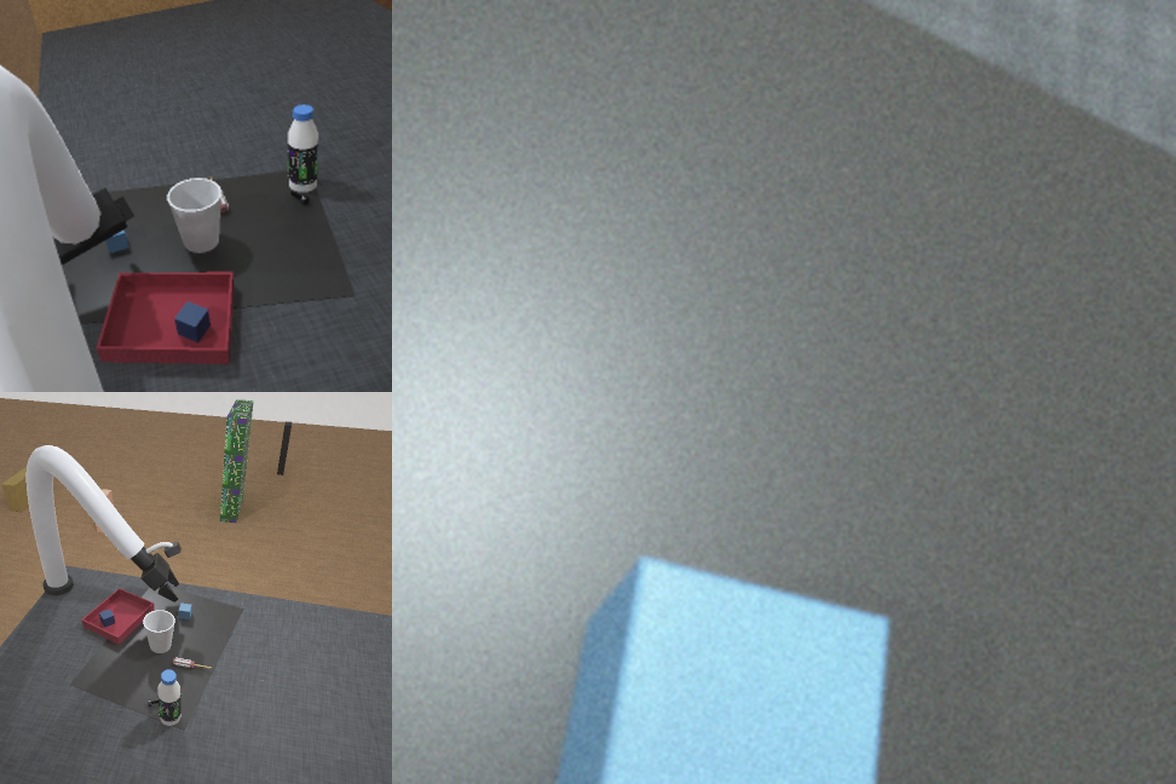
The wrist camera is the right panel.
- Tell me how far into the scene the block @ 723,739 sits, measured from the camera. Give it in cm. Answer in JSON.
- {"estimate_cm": 15.3}
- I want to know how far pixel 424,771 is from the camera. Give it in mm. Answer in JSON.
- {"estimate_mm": 170}
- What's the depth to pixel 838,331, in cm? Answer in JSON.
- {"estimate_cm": 22.2}
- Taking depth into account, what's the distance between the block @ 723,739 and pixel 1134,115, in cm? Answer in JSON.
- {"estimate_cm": 16.6}
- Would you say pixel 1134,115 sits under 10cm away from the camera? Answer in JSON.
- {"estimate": false}
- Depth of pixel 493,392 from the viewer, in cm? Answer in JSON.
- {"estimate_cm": 19.5}
